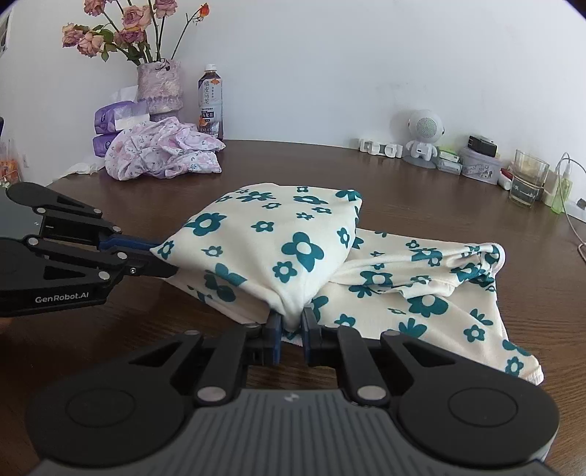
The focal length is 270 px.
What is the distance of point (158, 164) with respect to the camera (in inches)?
16.42

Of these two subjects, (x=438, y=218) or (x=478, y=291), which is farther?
(x=438, y=218)

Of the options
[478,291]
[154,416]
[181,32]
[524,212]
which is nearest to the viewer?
[154,416]

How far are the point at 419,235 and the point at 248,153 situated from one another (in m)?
0.404

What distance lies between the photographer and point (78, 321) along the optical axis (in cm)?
16.4

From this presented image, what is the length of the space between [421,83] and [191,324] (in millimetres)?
682

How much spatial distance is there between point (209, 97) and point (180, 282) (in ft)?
1.921

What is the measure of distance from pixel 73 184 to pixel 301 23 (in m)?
0.644

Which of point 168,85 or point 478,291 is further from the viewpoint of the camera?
point 168,85

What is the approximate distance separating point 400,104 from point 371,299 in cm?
57.9

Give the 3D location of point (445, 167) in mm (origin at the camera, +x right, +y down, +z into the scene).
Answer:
(353, -187, 545)

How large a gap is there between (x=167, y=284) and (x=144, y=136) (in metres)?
0.393

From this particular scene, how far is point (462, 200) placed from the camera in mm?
403

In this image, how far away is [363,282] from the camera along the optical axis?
195 mm

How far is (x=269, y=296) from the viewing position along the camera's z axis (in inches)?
5.08

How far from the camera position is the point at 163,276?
0.589 ft

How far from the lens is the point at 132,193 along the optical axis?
14.74 inches

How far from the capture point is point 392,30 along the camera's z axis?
46.5cm

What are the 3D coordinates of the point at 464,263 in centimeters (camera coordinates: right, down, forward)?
(14.8, 1.3, 20.4)

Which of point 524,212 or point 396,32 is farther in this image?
point 396,32

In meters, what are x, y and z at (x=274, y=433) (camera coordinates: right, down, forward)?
(-0.004, 0.036, 0.045)

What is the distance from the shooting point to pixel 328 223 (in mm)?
179

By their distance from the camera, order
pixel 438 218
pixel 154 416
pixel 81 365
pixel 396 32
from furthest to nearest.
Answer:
pixel 396 32 > pixel 438 218 > pixel 81 365 > pixel 154 416
